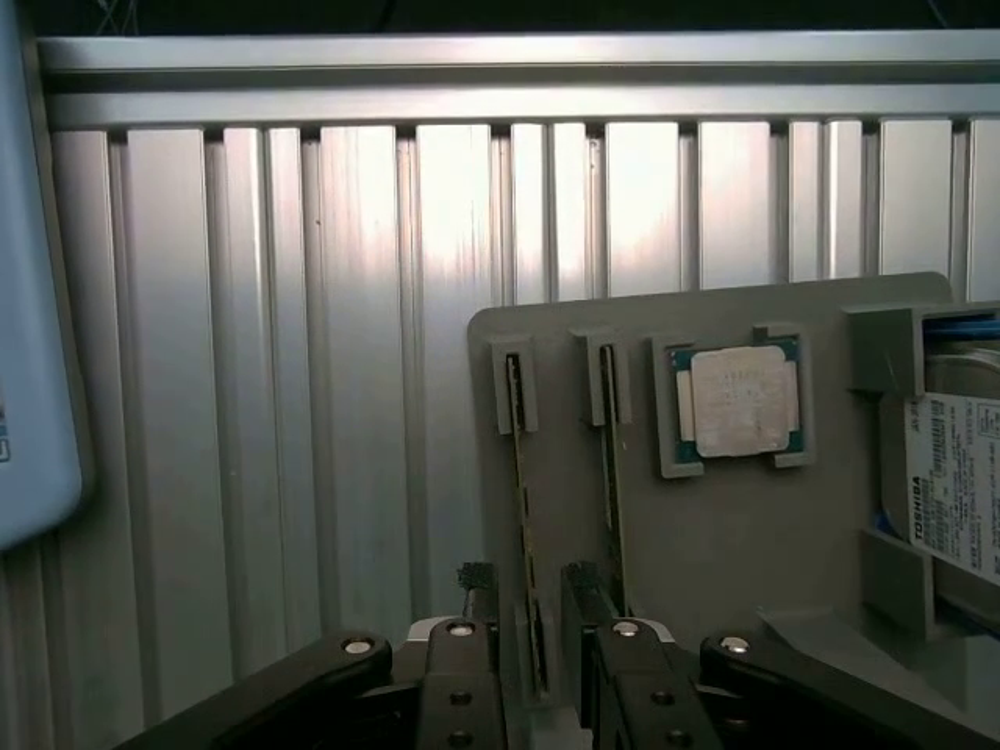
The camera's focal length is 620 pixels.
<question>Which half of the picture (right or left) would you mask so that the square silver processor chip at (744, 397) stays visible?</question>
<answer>Left</answer>
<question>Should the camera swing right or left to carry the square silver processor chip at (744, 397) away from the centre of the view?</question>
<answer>Left</answer>
